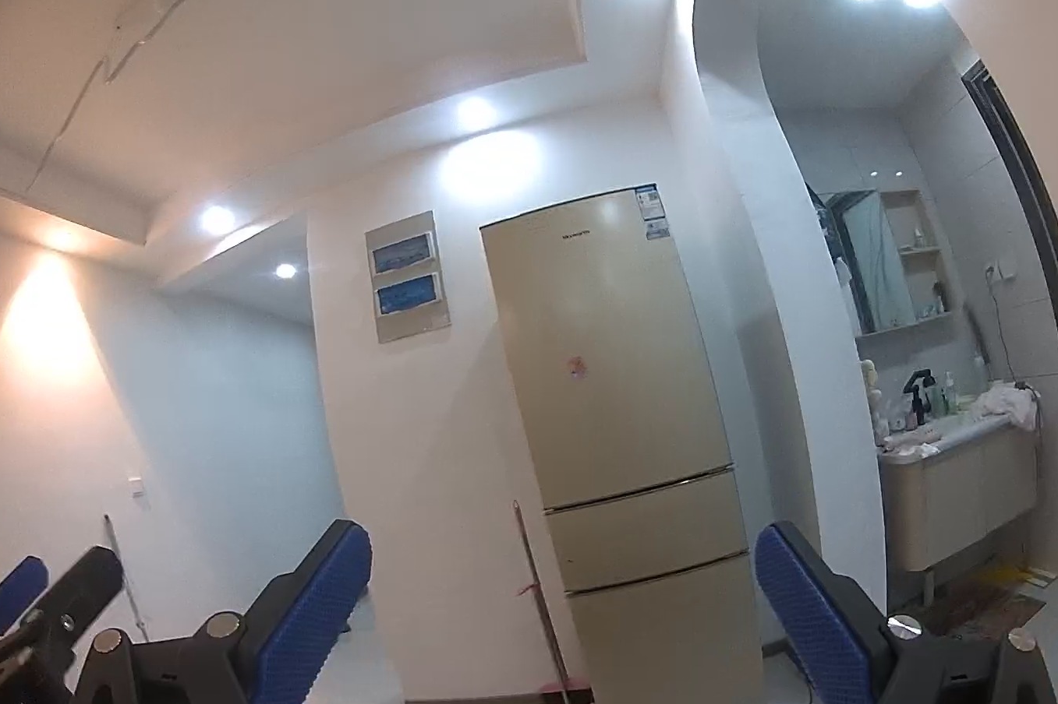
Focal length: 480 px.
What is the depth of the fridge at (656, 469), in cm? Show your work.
Real size ≈ 50.5 cm
Edges: (542, 497), (729, 452)
Size in pixels = √((729 − 542)² + (497 − 452)²) = 192 px
Depth = focal length × real size ÷ size in pixels = 480 × 50.5 ÷ 192 = 126.2 cm
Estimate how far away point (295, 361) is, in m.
3.284
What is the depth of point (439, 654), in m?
1.717
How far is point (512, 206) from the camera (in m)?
1.812
